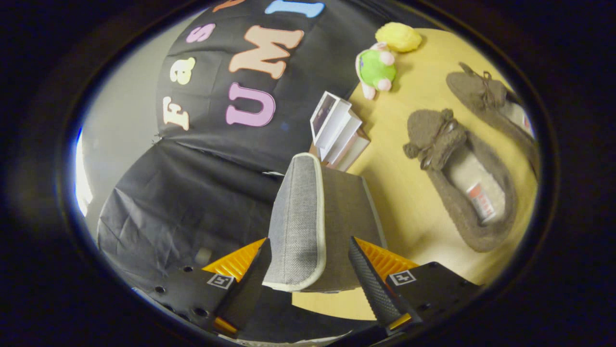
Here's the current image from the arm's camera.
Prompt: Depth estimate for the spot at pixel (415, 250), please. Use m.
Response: 0.191

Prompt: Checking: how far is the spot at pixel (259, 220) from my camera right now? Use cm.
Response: 85.3

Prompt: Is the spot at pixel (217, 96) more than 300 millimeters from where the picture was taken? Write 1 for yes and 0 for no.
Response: 1

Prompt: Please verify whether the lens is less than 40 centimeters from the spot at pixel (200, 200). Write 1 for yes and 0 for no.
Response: 0

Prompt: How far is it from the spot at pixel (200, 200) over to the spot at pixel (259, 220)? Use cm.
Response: 38.8

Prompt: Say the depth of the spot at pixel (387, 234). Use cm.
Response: 26.2

